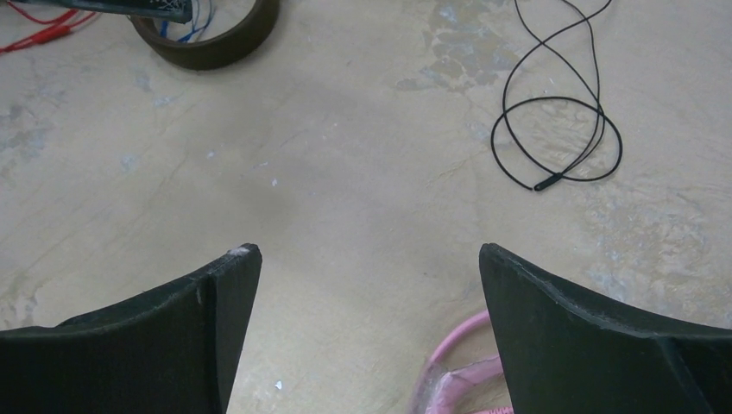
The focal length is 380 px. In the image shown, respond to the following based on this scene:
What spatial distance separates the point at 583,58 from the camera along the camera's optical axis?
0.334 meters

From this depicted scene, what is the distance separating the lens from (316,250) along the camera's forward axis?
308 mm

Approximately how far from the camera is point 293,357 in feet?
0.936

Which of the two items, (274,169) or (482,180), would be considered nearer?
(482,180)

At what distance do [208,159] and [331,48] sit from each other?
160 mm

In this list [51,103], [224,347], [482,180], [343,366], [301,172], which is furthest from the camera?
[51,103]

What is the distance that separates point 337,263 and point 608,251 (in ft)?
0.686

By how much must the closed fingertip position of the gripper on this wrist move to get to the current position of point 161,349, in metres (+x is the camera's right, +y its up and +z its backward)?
(-0.044, -0.014, 0.069)

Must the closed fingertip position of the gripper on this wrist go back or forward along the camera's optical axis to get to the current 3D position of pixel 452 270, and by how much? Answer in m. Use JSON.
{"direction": "forward", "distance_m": 0.142}

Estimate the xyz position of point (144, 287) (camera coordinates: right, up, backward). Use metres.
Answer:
(-0.194, -0.063, -0.316)

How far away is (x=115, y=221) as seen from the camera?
1.108ft

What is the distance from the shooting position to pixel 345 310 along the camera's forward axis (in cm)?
29.1

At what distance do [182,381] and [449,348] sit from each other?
21.3 centimetres

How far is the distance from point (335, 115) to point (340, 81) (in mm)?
37

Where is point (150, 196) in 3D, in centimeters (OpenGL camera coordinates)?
(-20.4, 1.6, -34.1)

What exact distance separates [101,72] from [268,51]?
0.604ft

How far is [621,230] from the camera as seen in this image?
0.286m

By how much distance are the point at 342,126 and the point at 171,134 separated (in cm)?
16.7

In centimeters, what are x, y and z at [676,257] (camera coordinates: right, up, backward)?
(22.6, -3.3, -27.6)

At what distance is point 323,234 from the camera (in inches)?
12.27

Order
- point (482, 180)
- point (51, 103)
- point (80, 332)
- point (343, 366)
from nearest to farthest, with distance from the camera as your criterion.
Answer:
point (80, 332)
point (343, 366)
point (482, 180)
point (51, 103)

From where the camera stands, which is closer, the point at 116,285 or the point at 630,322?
the point at 630,322

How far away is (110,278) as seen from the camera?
322 millimetres

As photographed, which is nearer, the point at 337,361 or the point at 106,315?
the point at 106,315

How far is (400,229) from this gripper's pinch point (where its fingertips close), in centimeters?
15.8

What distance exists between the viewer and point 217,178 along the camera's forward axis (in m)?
0.339

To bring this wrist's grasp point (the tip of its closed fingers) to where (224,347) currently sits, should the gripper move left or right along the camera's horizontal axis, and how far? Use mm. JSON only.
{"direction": "left", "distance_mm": 44}
